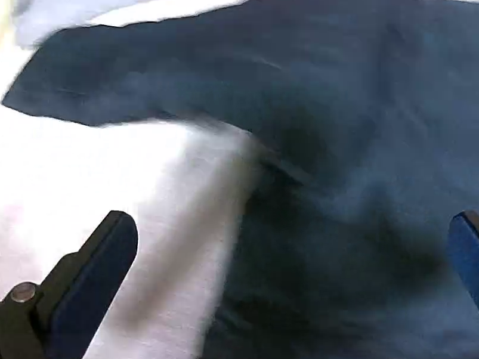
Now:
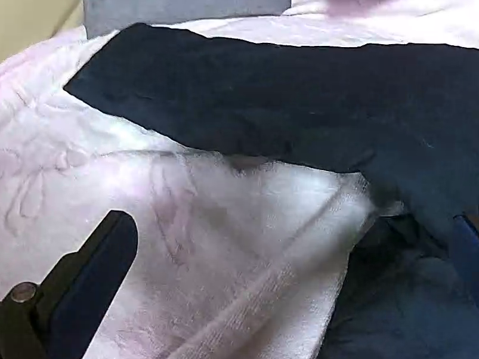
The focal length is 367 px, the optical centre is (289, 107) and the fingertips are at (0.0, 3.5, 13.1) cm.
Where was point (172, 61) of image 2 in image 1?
[90, 56]
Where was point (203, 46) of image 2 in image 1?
[115, 36]
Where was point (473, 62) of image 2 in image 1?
out of view
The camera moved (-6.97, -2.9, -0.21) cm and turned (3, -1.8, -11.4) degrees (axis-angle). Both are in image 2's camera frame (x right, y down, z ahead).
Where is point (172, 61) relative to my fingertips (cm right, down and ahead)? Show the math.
In image 1: (90, 56)
Lens distortion: too large to triangulate
Depth by eye ≈ 30.8 cm
Right of the camera ≈ -10.3 cm
Down from the camera ≈ -4.1 cm
Offset = (right, down, depth) - fingertips = (-10.3, -4.1, 30.8) - (0.0, 3.5, 13.1) = (-10.3, -7.6, 17.7) cm
If I closed now, would that point be between the fingertips? no
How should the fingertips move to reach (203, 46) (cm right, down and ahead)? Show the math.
In image 1: (115, 36)
Lens distortion: too large to triangulate
Depth by eye ≈ 31.9 cm
Right of the camera ≈ -7.7 cm
Down from the camera ≈ -5.4 cm
Offset = (right, down, depth) - fingertips = (-7.7, -5.4, 31.9) - (0.0, 3.5, 13.1) = (-7.7, -8.9, 18.8) cm
If I closed now, would that point be between the fingertips? no
